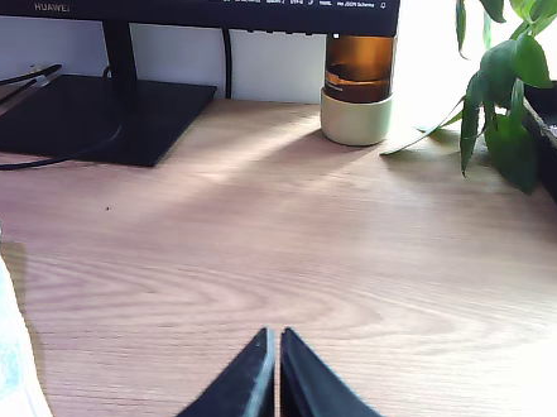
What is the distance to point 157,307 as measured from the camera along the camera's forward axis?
0.33 m

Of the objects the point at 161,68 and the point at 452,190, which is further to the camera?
the point at 161,68

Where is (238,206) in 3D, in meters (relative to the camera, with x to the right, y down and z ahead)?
(-0.030, -0.001, 0.421)

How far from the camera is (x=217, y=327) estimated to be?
310mm

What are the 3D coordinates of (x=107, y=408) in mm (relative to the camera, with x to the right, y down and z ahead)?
(-80, 94, 264)

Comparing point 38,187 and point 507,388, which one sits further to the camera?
point 38,187

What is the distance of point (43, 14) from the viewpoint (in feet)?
1.54

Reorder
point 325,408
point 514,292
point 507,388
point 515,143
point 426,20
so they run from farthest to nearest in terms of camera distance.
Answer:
point 426,20
point 515,143
point 514,292
point 507,388
point 325,408

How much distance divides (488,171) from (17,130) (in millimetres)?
409

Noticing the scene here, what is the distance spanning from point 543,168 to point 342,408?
1.300 feet

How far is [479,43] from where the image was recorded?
517 mm

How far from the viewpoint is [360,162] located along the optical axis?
0.48 metres

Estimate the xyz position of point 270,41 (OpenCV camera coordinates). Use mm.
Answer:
(-8, -169, 584)

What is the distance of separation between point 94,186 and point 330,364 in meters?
0.25

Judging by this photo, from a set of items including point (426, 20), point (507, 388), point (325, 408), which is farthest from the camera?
point (426, 20)

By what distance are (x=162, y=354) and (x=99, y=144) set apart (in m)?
0.26

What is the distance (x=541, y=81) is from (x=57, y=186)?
36.7 cm

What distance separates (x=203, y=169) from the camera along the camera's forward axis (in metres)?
0.47

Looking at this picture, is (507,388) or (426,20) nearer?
(507,388)

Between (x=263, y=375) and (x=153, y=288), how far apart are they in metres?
0.25

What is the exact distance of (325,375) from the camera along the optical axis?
0.10 meters

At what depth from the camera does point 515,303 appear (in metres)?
0.33

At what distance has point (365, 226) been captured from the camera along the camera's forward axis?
1.304ft
